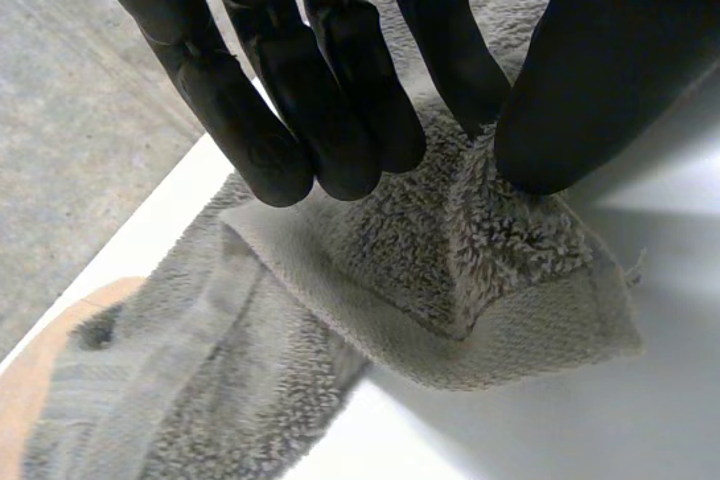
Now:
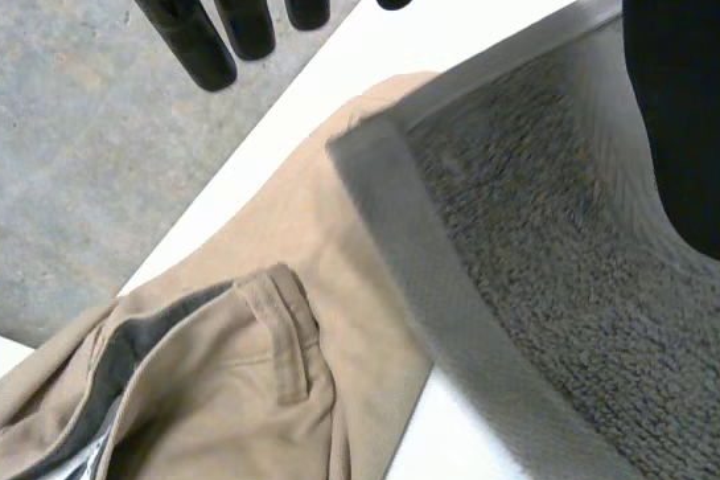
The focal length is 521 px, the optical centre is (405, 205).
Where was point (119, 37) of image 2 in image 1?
out of view
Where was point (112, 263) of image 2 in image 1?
out of view
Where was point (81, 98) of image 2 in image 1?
out of view
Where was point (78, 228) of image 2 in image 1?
out of view
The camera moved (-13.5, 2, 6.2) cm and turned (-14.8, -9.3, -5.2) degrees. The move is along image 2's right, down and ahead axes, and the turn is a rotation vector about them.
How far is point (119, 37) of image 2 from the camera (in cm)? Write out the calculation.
In image 1: out of view, so can't triangulate
Depth ≈ 46.6 cm
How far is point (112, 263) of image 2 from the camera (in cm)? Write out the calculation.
In image 1: out of view, so can't triangulate
Depth ≈ 52.9 cm
